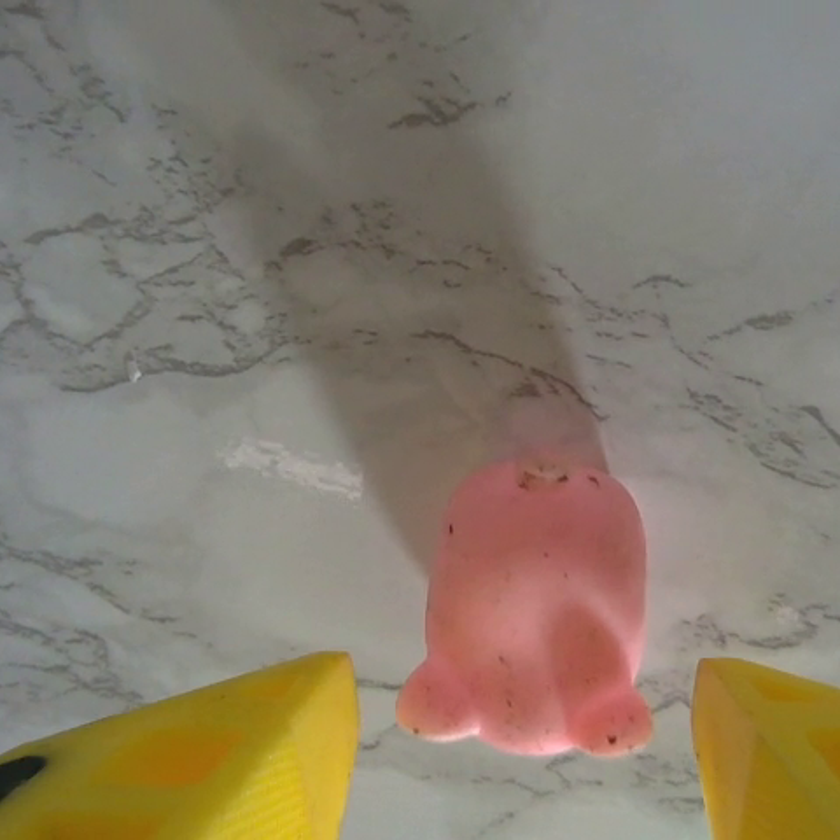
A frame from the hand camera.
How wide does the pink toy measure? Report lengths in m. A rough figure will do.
A grasp on the pink toy requires a jaw opening of about 0.03 metres.
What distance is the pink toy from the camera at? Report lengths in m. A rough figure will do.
In camera coordinates, the pink toy has a depth of 0.09 metres.
